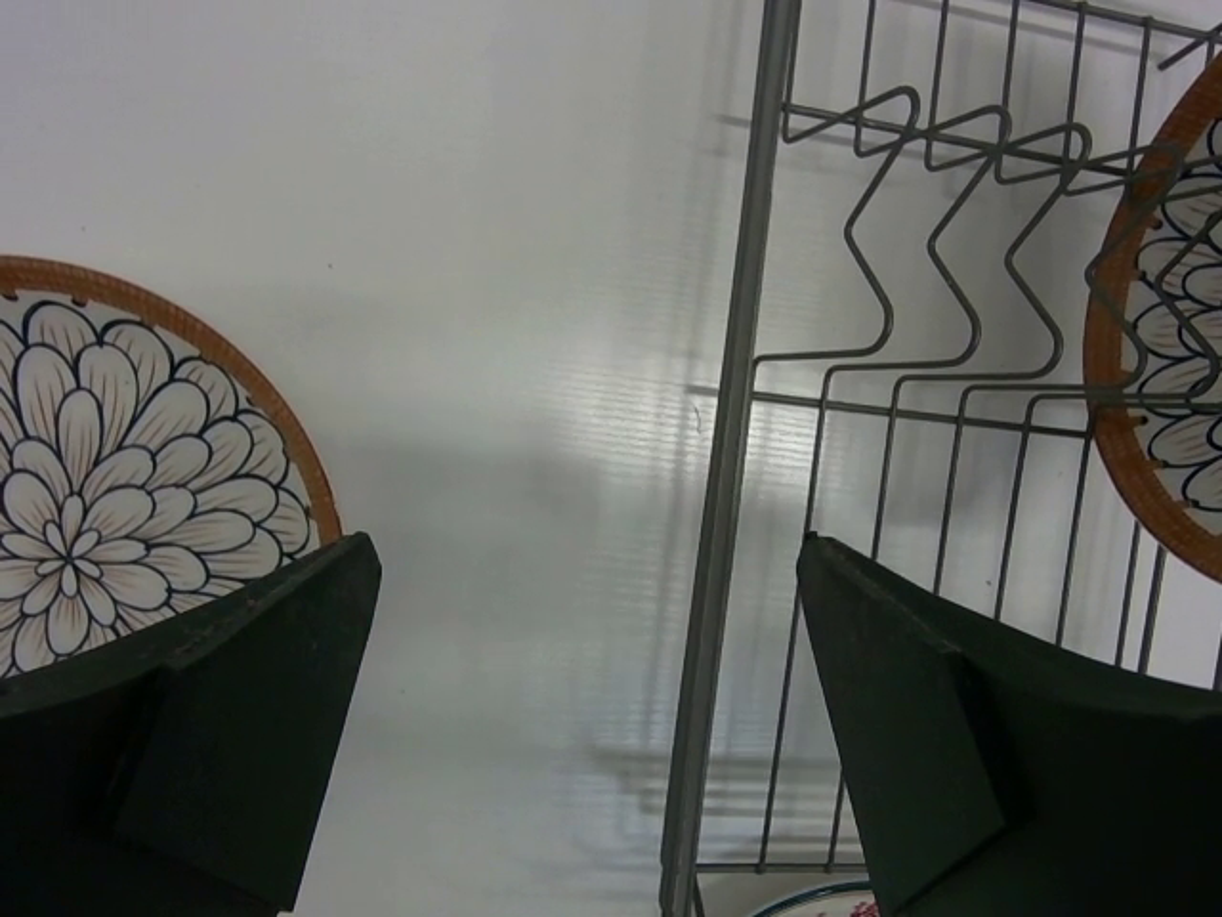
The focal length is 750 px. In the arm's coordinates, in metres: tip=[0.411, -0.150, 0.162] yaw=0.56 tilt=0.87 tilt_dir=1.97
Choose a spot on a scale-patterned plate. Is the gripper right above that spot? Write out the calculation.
Scale-patterned plate: at (163, 478)
Spot straight below the gripper: (529, 500)
Error right in the picture ≈ -0.132 m
Error up in the picture ≈ 0.011 m
Picture right, in the arm's axes = (cos(yaw), sin(yaw)) = (cos(0.56), sin(0.56)) = (0.847, 0.531)
Picture up, in the arm's axes = (-sin(yaw), cos(yaw)) = (-0.531, 0.847)
Move = error right · picture right + error up · picture up = -0.132 · (0.847, 0.531) + 0.011 · (-0.531, 0.847) = (-0.118, -0.061) m
New position = tip + move = (0.411, -0.150) + (-0.118, -0.061) = (0.293, -0.211) m
Length of the move = √((-0.118)² + (-0.061)²) = 0.133 m
Lined up (within 0.02 m)? 0.133 ≥ 0.02, so no
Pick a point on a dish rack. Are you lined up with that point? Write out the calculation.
Dish rack: at (930, 419)
Spot straight below the gripper: (529, 500)
Error right in the picture ≈ 0.171 m
Error up in the picture ≈ 0.032 m
Picture right, in the arm's axes = (cos(yaw), sin(yaw)) = (cos(0.56), sin(0.56)) = (0.847, 0.531)
Picture up, in the arm's axes = (-sin(yaw), cos(yaw)) = (-0.531, 0.847)
Move = error right · picture right + error up · picture up = 0.171 · (0.847, 0.531) + 0.032 · (-0.531, 0.847) = (0.128, 0.118) m
New position = tip + move = (0.411, -0.150) + (0.128, 0.118) = (0.539, -0.032) m
Length of the move = √(0.128² + 0.118²) = 0.174 m
Lined up (within 0.02 m)? 0.174 ≥ 0.02, so no
